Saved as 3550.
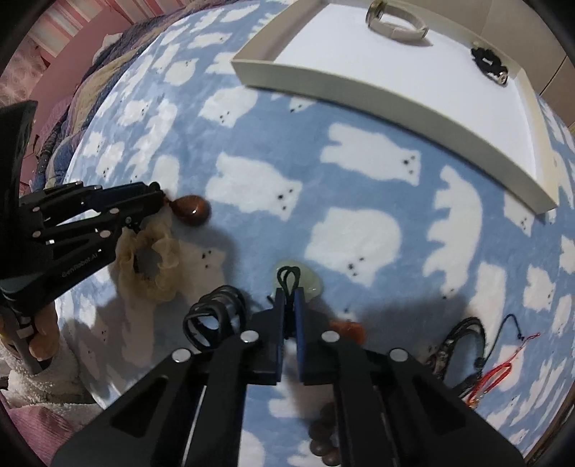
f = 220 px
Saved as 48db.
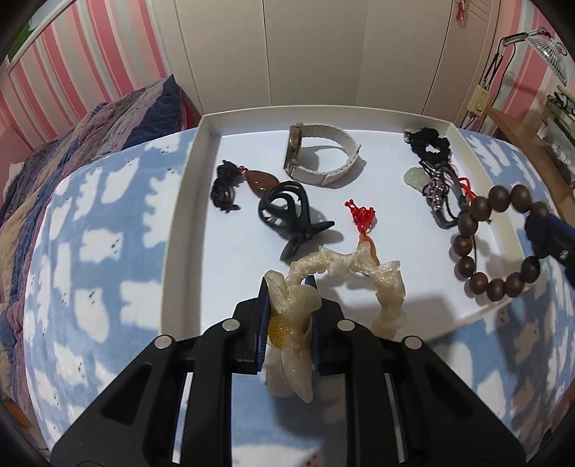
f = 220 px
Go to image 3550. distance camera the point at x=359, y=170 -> 0.15 meters
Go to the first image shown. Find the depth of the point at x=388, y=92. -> 0.12 meters
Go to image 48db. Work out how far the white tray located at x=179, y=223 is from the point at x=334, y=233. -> 0.12 meters
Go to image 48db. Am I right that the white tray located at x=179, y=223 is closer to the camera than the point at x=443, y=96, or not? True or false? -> true
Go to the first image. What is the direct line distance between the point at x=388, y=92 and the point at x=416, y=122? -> 0.03 meters
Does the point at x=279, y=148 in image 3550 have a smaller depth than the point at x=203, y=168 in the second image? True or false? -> true
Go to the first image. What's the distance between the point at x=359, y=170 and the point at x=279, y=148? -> 0.06 meters
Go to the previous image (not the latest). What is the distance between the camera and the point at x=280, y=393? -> 0.13 meters
